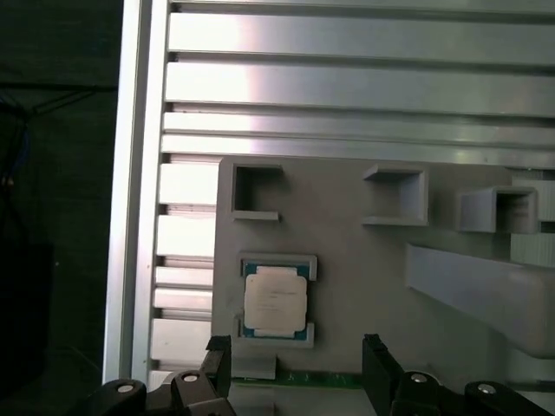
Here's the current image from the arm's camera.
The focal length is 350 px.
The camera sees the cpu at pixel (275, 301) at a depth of 23.9 cm.
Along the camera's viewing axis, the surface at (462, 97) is 26.1 cm out.
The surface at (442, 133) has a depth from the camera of 26.1 cm.
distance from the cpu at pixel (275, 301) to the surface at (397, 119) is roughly 16.4 cm
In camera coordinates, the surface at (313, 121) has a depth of 26.5 cm.
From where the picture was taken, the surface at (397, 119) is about 26.3 cm away.
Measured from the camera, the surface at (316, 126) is 26.4 cm away.
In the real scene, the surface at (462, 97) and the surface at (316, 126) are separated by 11.4 cm, point to point.
